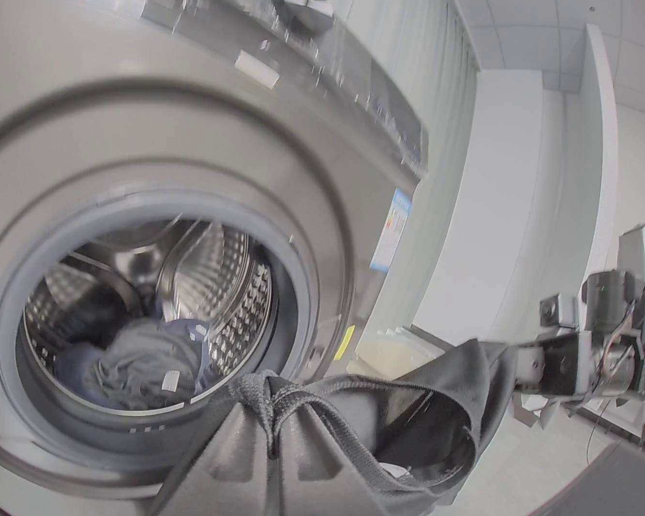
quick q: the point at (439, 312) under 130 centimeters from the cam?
No.
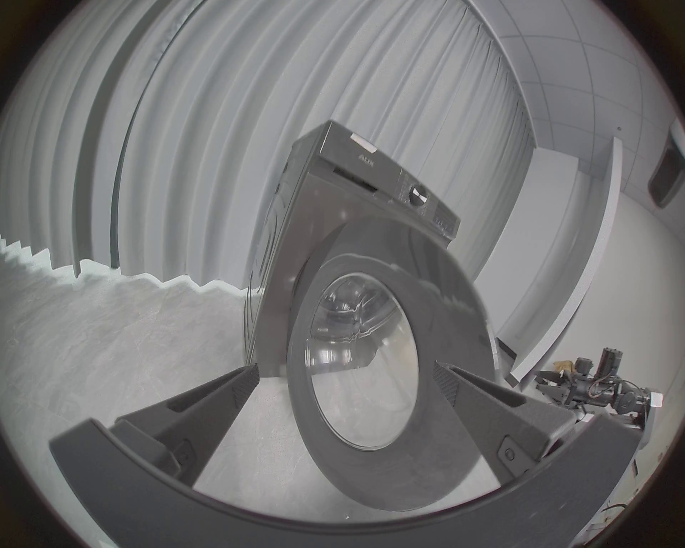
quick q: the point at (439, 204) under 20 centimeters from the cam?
No.
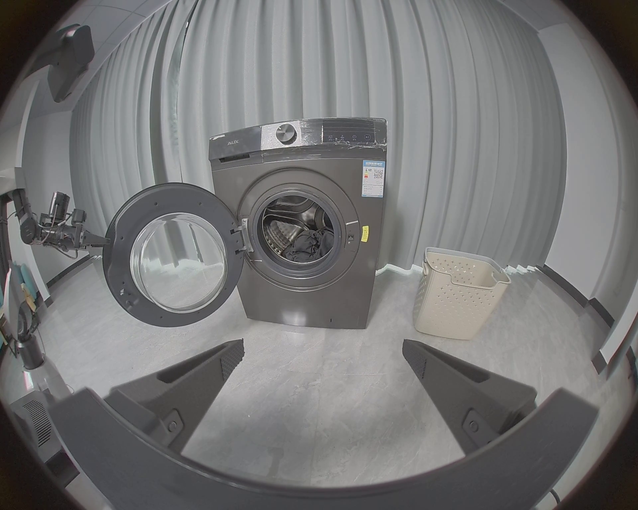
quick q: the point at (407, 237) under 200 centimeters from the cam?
Yes.
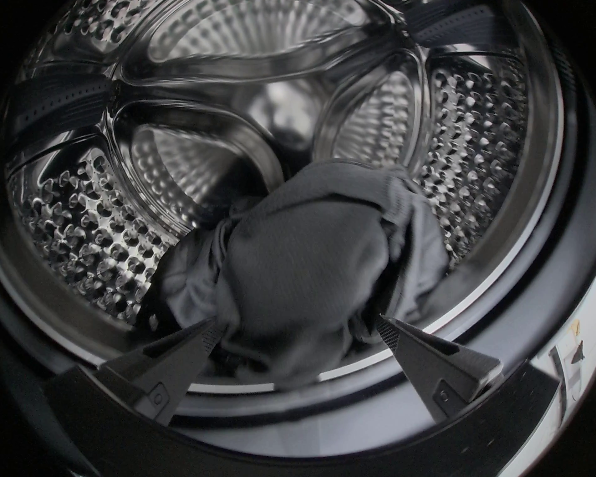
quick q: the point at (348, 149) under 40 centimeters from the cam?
Yes.
